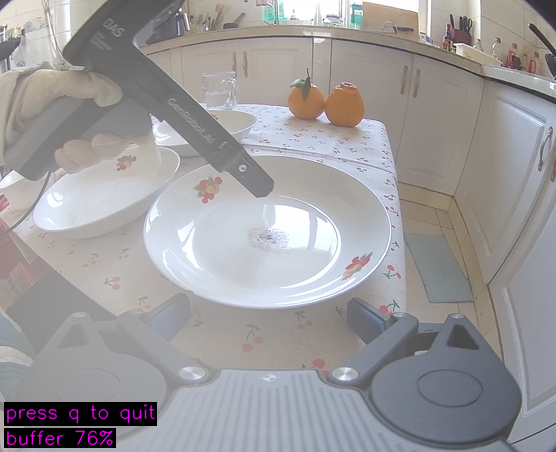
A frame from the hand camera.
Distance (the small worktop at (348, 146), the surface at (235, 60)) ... 42.8 inches
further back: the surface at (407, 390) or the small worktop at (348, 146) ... the small worktop at (348, 146)
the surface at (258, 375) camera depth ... 2.1 inches
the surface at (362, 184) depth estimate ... 8.3 inches
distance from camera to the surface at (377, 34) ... 30.4 inches
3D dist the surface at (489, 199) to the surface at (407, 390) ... 44.0 inches
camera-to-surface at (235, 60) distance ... 43.0 inches
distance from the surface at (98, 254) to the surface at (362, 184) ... 9.4 inches
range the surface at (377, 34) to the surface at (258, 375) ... 48.9 inches
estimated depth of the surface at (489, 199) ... 29.4 inches
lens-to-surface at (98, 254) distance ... 7.5 inches
